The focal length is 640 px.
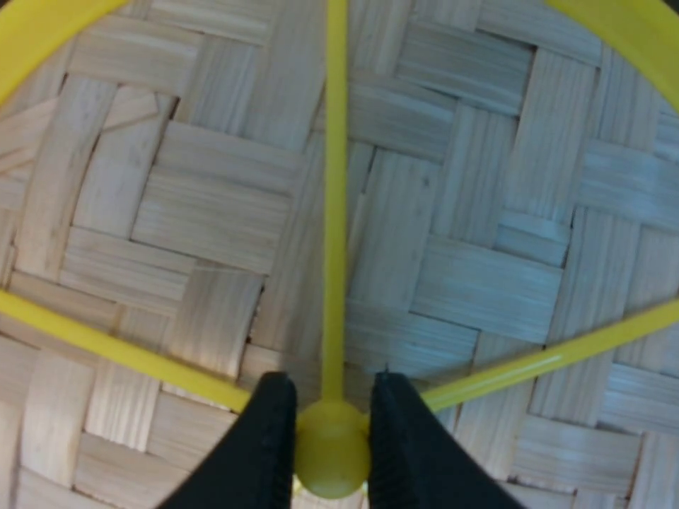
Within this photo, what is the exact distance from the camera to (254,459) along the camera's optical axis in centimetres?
8.4

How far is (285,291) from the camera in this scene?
0.420 feet

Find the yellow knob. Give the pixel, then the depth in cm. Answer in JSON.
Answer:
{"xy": [331, 452], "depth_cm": 11.1}

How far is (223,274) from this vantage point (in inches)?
5.02

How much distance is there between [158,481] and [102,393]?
0.021 metres

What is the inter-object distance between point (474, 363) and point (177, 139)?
75 mm

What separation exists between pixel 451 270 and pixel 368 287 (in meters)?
0.017

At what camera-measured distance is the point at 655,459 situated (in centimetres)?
13.2

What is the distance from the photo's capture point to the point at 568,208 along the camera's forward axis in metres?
0.135

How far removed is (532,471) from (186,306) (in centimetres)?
7.6

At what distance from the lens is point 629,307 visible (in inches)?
5.32

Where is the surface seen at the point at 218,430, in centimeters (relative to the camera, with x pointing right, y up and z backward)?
(-2.4, -3.6, -12.8)

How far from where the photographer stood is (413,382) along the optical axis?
12.8 cm

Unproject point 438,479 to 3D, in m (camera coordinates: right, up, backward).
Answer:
(0.012, -0.028, -0.081)

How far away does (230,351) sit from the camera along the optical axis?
12.7 cm
